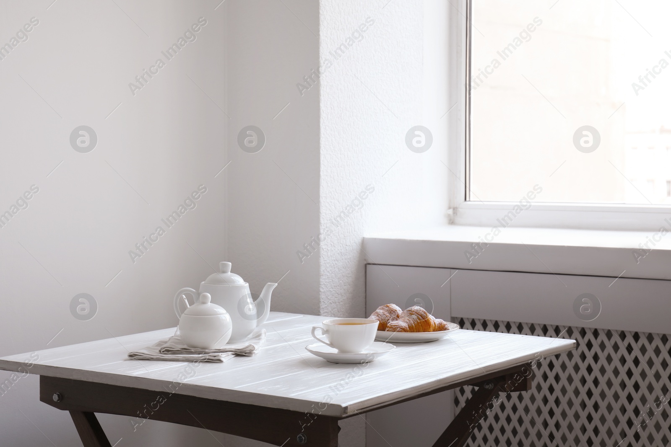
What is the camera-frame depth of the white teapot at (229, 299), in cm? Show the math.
Opposite edges: (181, 288), (262, 324)
Physical size across the line of sight ≈ 15.9 cm
Size in pixels = √((262 − 181)² + (324 − 288)²) = 89 px
Focal length ≈ 1440 px
Depth = focal length × physical size / size in pixels = 1440 × 15.9 / 89 = 257.3 cm
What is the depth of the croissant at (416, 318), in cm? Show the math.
Opposite edges: (386, 328), (447, 327)
Physical size across the line of sight ≈ 11.3 cm
Size in pixels = √((447 − 386)² + (328 − 327)²) = 61 px
Depth = focal length × physical size / size in pixels = 1440 × 11.3 / 61 = 266.8 cm
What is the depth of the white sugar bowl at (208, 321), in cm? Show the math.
Opposite edges: (205, 292), (205, 349)
Physical size across the line of sight ≈ 9.8 cm
Size in pixels = 349 − 292 = 57 px
Depth = focal length × physical size / size in pixels = 1440 × 9.8 / 57 = 247.6 cm
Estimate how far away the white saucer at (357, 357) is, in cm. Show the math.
Opposite edges: (305, 348), (395, 346)
Physical size across the line of sight ≈ 15.3 cm
Size in pixels = √((395 − 305)² + (348 − 346)²) = 90 px
Depth = focal length × physical size / size in pixels = 1440 × 15.3 / 90 = 244.8 cm
